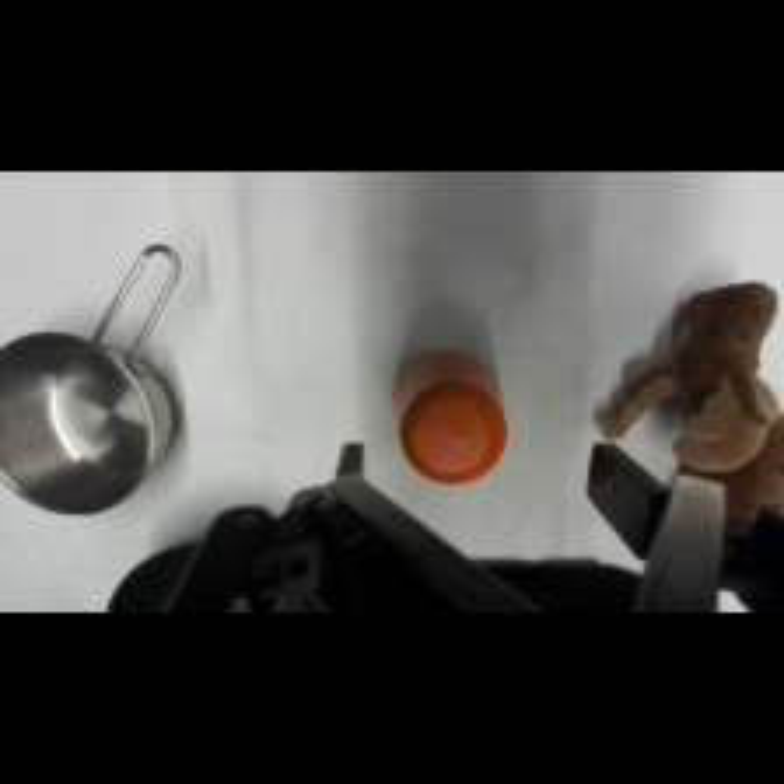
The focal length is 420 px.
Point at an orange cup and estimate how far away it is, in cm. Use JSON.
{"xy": [449, 411], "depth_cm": 24.3}
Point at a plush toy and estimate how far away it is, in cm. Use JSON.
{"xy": [733, 435], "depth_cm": 25.6}
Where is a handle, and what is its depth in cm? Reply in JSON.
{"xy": [152, 250], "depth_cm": 28.0}
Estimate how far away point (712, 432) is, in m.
0.26
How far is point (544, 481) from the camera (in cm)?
33.3
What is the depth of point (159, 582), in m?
0.33
